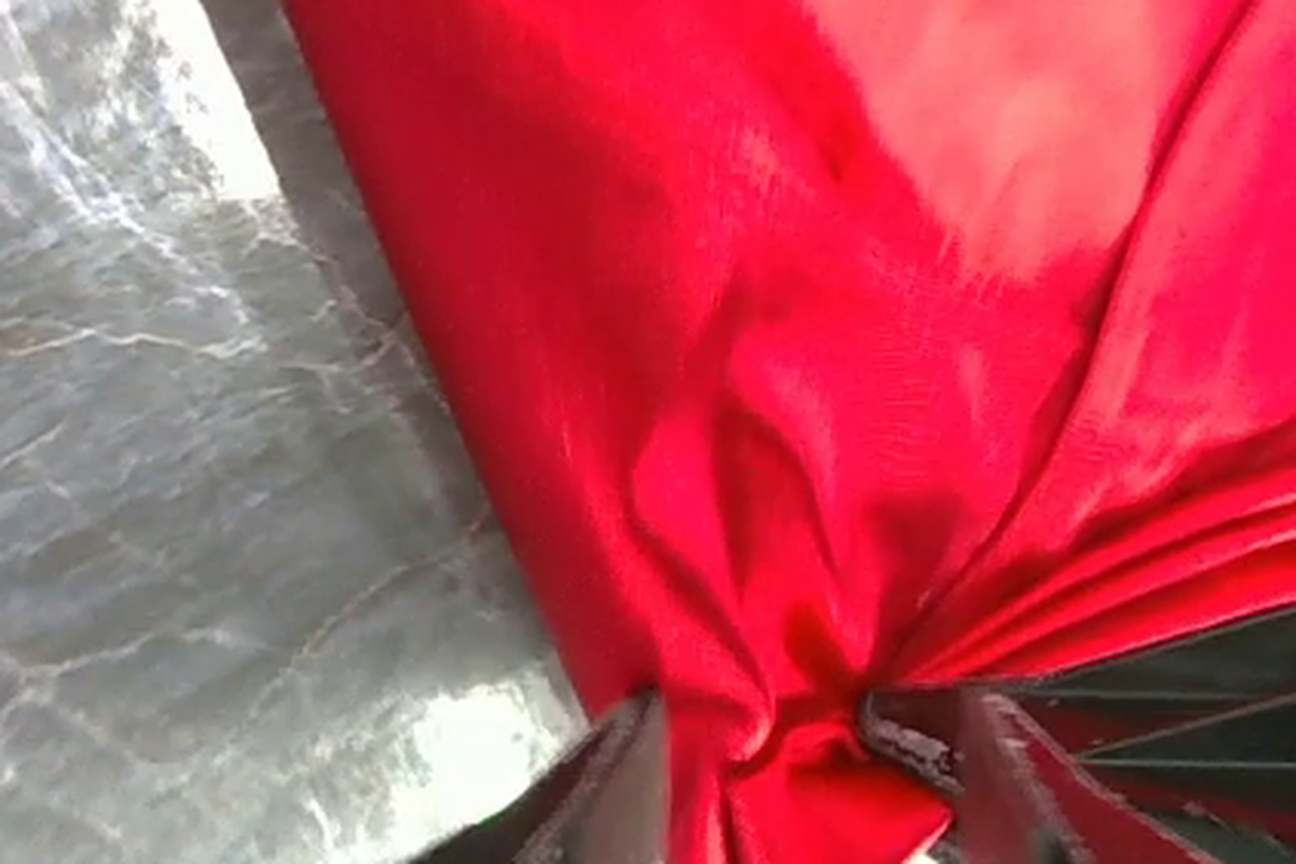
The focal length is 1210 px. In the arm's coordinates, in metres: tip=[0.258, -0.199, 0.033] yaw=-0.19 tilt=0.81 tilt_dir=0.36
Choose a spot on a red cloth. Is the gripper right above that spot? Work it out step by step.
Red cloth: at (923, 237)
Where the gripper would land: (741, 677)
Offset right in the picture ≈ 0.038 m
Offset up in the picture ≈ 0.050 m
Picture right, in the arm's axes = (cos(yaw), sin(yaw)) = (cos(-0.19), sin(-0.19)) = (0.982, -0.189)
Picture up, in the arm's axes = (-sin(yaw), cos(yaw)) = (0.189, 0.982)
Move = offset right · picture right + offset up · picture up = 0.038 · (0.982, -0.189) + 0.050 · (0.189, 0.982) = (0.047, 0.042) m
Target = tip + move = (0.258, -0.199) + (0.047, 0.042) = (0.305, -0.157) m
Distance to move = √(0.047² + 0.042²) = 0.063 m
Lined up (within 0.02 m)? 0.063 ≥ 0.02, so no
